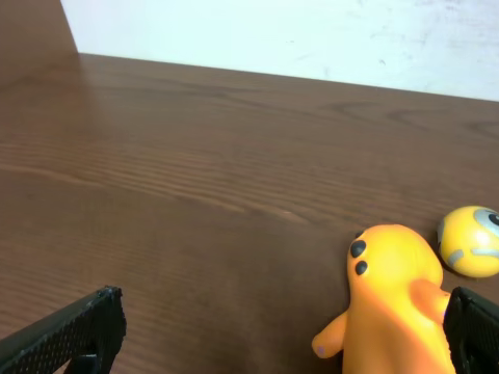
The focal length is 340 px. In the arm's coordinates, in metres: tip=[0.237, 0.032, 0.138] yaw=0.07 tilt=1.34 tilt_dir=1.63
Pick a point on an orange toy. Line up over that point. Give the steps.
Orange toy: pixel (387, 331)
Spot straight below the gripper: below the image
Gap right in the image: about 0.065 m
Gap up in the image: about 0.043 m
Image right, in the arm's axes = (cos(yaw), sin(yaw)) = (cos(0.07), sin(0.07)) = (0.998, 0.070)
Image up, in the arm's axes = (-sin(yaw), cos(yaw)) = (-0.070, 0.998)
Move = gap right * image right + gap up * image up = 0.065 * (0.998, 0.070) + 0.043 * (-0.070, 0.998) = (0.062, 0.047) m
Target = tip + move = (0.237, 0.032) + (0.062, 0.047) = (0.299, 0.079) m
Distance to move = sqrt(0.062^2 + 0.047^2) = 0.078 m
Lined up before the move (within 0.02 m)? 0.078 >= 0.02, so no
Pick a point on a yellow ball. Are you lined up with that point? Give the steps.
Yellow ball: pixel (477, 238)
Spot straight below the gripper: below the image
Gap right in the image: about 0.154 m
Gap up in the image: about 0.121 m
Image right, in the arm's axes = (cos(yaw), sin(yaw)) = (cos(0.07), sin(0.07)) = (0.998, 0.070)
Image up, in the arm's axes = (-sin(yaw), cos(yaw)) = (-0.070, 0.998)
Move = gap right * image right + gap up * image up = 0.154 * (0.998, 0.070) + 0.121 * (-0.070, 0.998) = (0.145, 0.132) m
Target = tip + move = (0.237, 0.032) + (0.145, 0.132) = (0.382, 0.164) m
Distance to move = sqrt(0.145^2 + 0.132^2) = 0.196 m
Lined up (within 0.02 m)? 0.196 >= 0.02, so no
